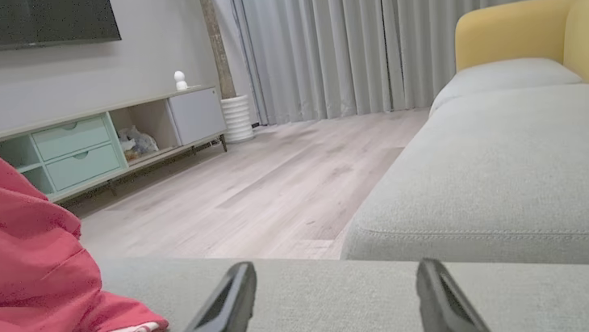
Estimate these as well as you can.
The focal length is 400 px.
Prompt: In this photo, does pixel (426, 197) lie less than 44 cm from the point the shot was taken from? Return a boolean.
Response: false

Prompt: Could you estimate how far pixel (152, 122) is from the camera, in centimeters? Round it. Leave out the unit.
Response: 279

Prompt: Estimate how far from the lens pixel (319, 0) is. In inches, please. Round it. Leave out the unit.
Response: 144

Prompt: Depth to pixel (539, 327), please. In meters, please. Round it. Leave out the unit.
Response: 0.23

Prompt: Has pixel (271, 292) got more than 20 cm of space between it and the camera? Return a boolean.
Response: true

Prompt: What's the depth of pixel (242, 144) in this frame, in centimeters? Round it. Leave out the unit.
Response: 337

